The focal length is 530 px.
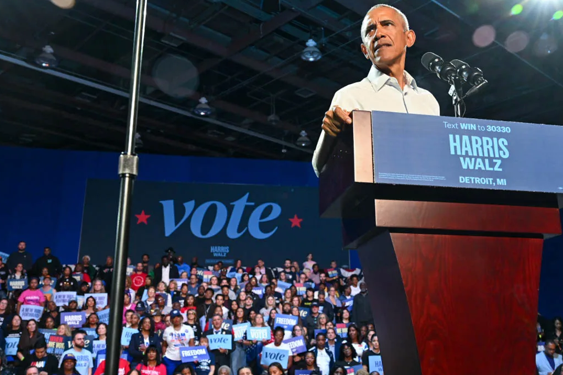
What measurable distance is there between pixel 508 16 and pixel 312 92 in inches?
186

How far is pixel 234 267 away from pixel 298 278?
2275mm

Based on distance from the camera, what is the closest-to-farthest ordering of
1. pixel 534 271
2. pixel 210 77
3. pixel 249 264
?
pixel 534 271 < pixel 210 77 < pixel 249 264

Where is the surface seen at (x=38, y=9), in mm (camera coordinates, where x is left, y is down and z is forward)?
(4076, -3008, 9081)

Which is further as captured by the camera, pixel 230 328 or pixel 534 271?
pixel 230 328

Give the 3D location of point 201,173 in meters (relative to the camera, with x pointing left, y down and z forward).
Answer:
(2.13, -0.38, 14.37)

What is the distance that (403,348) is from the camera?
4.29 feet

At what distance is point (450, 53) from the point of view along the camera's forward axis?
9.36 m

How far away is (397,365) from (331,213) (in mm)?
465

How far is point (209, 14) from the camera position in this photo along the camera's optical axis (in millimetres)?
9178

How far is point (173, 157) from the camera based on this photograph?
47.0 ft

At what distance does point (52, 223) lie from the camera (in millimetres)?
13347

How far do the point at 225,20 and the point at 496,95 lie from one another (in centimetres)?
611

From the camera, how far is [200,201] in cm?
1381

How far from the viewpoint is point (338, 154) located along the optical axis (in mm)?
1400

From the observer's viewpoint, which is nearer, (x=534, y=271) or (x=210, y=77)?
(x=534, y=271)

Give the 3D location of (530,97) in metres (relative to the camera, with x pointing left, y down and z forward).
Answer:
(-5.65, -2.04, 11.59)

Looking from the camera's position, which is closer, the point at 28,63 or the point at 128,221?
the point at 128,221

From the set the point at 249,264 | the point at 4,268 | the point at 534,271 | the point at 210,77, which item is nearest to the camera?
the point at 534,271

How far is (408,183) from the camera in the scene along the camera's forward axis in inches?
47.9

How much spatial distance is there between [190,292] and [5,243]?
6.00 metres

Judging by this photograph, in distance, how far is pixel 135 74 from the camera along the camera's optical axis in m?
1.44

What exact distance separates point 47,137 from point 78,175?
241 centimetres
